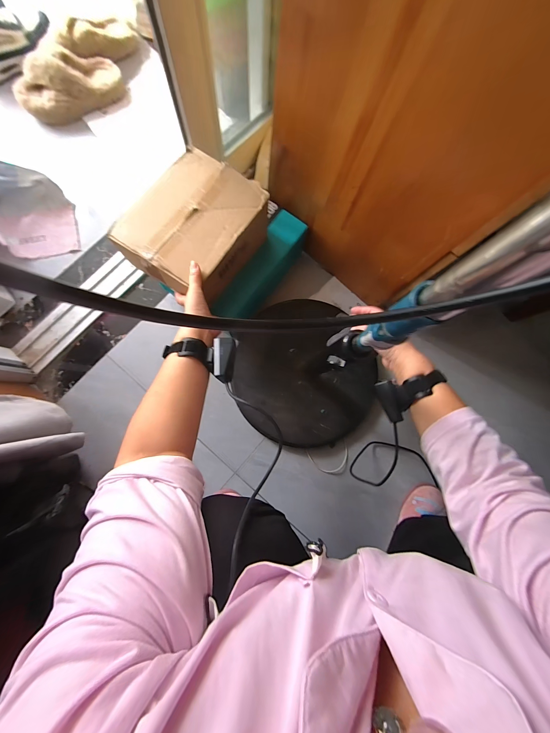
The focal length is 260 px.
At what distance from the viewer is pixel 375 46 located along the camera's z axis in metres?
0.32

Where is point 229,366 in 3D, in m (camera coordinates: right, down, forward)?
(-0.072, 0.000, 0.411)

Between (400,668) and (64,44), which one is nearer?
(400,668)

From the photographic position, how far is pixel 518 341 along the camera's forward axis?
29.70 inches

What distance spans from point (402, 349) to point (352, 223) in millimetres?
306

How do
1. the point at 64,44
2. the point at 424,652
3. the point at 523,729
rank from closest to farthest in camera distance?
the point at 523,729 < the point at 424,652 < the point at 64,44

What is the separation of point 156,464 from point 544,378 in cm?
102.0

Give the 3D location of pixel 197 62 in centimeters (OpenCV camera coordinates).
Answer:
(-13.1, -51.7, 44.4)

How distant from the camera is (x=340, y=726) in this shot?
141mm

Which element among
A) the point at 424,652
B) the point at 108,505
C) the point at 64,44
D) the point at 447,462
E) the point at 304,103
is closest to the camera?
the point at 424,652

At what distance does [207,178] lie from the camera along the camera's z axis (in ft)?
1.65

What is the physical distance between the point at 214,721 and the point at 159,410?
265 millimetres

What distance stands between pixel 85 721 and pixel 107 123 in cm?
118.7

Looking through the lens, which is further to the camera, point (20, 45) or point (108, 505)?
point (20, 45)

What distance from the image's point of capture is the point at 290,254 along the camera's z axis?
0.64 m

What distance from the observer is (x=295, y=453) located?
663mm

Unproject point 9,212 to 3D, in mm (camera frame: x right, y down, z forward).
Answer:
(-722, -418, 709)

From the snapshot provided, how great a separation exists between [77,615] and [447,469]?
16.00 inches

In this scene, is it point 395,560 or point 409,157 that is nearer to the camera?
point 395,560

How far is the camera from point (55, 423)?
498mm

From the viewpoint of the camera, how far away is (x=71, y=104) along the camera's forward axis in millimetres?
736

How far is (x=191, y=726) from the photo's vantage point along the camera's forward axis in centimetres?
14.1

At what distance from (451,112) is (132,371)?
0.77m
